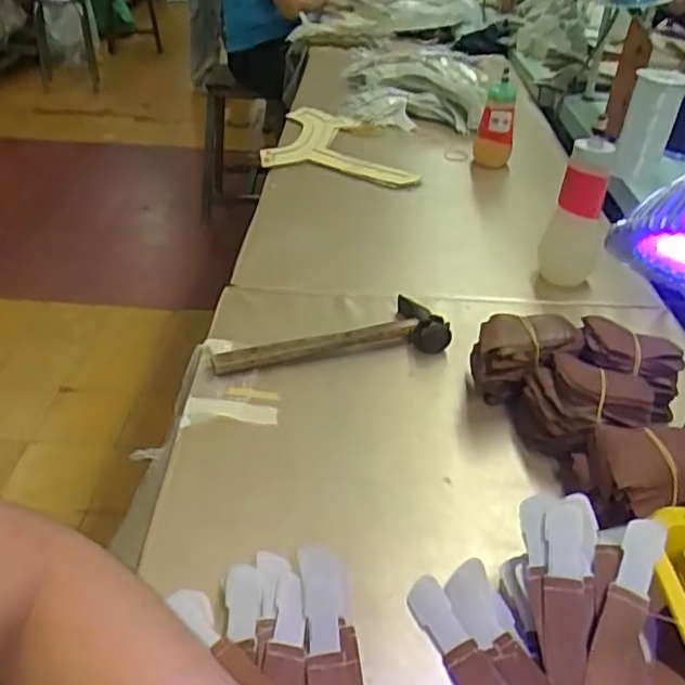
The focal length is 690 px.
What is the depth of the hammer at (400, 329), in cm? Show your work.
Opposite edges: (211, 356), (452, 333)
True span across the view ≈ 25.3 cm
Apparent span = √((452 - 211)² + (356 - 333)²) = 242 px
Depth = focal length · true span / apparent span = 690 · 25.3 / 242 = 72.1 cm
